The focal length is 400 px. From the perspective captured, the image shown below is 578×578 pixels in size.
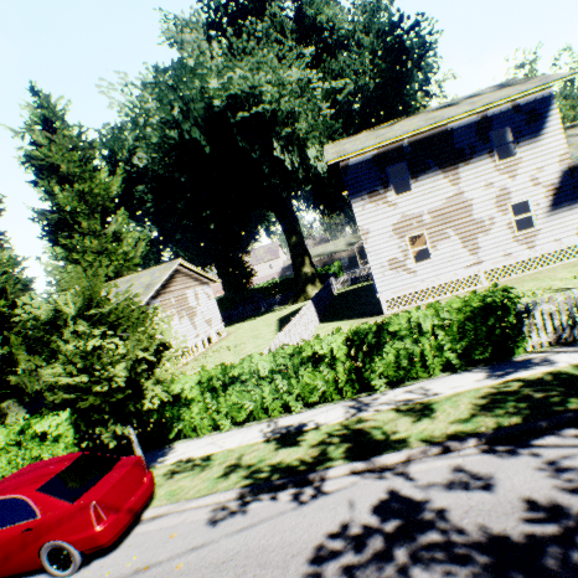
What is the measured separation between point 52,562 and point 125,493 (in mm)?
1474

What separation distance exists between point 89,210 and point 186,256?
3754 centimetres

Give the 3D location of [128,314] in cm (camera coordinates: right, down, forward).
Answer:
(-365, 60, 933)

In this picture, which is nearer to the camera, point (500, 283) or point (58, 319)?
point (58, 319)

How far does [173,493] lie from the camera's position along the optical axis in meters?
8.49

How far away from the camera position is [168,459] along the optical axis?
34.3 feet

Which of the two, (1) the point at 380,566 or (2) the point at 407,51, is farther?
(2) the point at 407,51

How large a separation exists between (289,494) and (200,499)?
6.32ft

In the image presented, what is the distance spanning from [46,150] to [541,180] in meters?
30.6

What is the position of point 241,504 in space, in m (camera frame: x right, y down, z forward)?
(-0.87, 4.03, 7.38)

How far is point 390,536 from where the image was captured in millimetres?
5281

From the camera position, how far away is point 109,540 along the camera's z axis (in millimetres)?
6957

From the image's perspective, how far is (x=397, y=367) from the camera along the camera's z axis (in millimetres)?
10074

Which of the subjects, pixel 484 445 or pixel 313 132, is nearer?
pixel 484 445

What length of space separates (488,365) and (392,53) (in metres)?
27.4

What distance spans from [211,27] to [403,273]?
109 feet

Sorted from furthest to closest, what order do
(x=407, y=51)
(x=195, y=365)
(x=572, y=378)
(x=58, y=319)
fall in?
(x=407, y=51) > (x=195, y=365) > (x=58, y=319) > (x=572, y=378)

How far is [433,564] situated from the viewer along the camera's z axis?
458 cm

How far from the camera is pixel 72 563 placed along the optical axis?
6.94m

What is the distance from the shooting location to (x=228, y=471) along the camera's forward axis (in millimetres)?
8581

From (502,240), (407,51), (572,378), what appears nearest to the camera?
(572,378)

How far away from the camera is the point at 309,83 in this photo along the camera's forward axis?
123 feet

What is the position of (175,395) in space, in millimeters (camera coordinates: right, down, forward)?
(-3143, 2987, 11269)
